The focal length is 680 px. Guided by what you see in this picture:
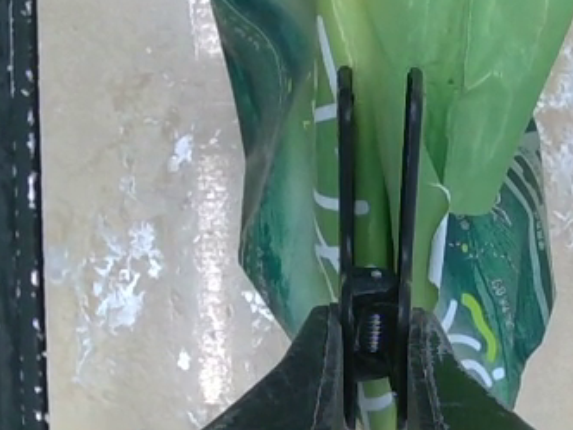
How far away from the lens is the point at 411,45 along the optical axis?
0.183m

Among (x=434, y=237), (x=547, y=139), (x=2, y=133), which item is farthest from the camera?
(x=2, y=133)

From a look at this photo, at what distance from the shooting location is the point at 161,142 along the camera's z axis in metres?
0.357

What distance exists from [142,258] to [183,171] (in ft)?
0.161

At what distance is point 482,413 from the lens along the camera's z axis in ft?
0.277

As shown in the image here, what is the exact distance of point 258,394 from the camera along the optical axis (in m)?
0.096

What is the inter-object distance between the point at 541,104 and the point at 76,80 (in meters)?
0.234

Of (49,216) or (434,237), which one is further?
(49,216)

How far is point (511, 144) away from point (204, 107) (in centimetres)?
19.3

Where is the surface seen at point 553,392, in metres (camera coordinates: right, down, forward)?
(0.138, 0.092, 0.334)

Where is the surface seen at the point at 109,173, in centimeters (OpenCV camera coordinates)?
(-8.8, -2.1, 36.0)

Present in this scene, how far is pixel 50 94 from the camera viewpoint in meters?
0.363

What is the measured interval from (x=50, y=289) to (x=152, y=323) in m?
0.055

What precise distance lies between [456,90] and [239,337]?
0.205m

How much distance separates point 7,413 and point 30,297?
0.061 meters

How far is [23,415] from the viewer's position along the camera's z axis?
366 millimetres

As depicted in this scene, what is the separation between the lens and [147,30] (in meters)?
0.356

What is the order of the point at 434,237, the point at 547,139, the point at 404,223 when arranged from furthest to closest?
1. the point at 547,139
2. the point at 434,237
3. the point at 404,223

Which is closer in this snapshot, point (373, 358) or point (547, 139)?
point (373, 358)

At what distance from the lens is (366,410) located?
15.7 centimetres

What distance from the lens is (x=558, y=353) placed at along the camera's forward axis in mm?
333

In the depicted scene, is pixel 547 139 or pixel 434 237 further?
pixel 547 139

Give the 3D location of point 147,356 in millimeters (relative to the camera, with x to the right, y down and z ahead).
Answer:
(-70, 73, 361)
